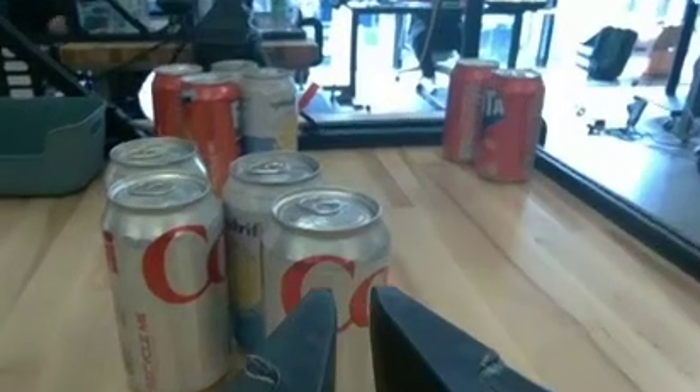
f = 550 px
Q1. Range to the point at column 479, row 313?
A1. 405 mm

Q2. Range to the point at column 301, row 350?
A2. 75 mm

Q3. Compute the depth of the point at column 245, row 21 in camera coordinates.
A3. 674 mm

